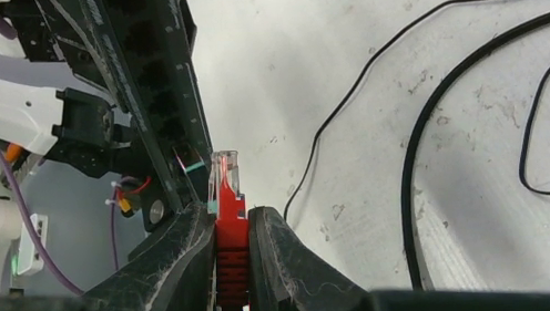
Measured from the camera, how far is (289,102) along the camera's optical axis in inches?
19.19

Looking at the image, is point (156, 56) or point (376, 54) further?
point (376, 54)

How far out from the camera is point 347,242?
1.302 feet

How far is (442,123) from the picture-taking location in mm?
364

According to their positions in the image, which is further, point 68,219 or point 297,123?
point 68,219

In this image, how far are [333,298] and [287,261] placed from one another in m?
0.02

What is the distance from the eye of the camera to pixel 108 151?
0.56 metres

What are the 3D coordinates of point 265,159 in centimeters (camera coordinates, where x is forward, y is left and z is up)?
(49.2, 1.0, -0.4)

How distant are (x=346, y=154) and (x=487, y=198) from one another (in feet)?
0.41

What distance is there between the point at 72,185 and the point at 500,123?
2.357 ft

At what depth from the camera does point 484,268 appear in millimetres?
318

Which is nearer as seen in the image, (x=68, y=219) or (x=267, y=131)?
(x=267, y=131)

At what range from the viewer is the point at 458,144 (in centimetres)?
35.2

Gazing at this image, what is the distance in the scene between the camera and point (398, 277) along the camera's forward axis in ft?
1.18

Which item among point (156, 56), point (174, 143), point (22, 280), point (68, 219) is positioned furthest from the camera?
point (22, 280)

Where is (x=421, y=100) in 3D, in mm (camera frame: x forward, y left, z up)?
(381, -113, 43)

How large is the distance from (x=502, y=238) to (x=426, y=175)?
7.0 centimetres

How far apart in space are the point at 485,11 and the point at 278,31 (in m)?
0.23

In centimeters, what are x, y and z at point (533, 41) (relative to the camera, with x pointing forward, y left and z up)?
(33.2, -17.2, 7.6)

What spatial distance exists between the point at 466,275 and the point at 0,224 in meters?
0.88

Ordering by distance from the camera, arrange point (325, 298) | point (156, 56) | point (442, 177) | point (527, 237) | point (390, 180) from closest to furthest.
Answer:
point (325, 298) → point (156, 56) → point (527, 237) → point (442, 177) → point (390, 180)

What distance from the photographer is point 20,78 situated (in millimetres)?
774

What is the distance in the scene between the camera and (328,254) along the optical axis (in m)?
0.41
